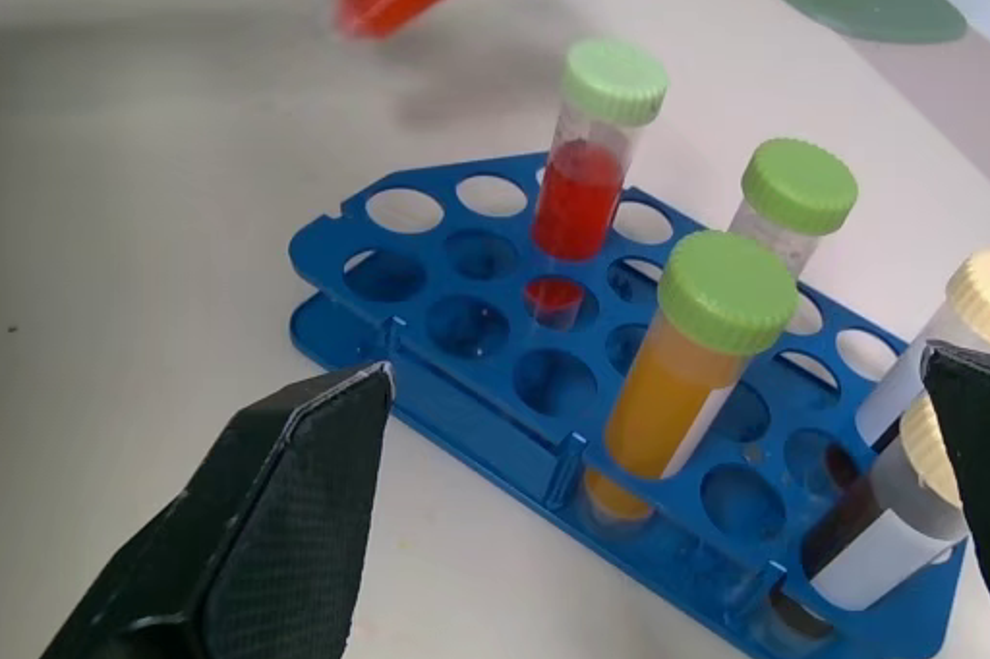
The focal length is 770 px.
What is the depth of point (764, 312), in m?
0.187
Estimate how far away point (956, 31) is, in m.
0.662
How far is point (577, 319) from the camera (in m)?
0.276
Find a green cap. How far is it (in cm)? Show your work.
Pixel: (727, 294)
Endpoints: (665, 268), (789, 318)
Apparent span = √((789 − 665)² + (318 − 268)²) = 134 px
Actual span ≈ 3.3 cm
Depth = focal length × actual span / apparent span = 770 × 3.3 / 134 = 19.0 cm
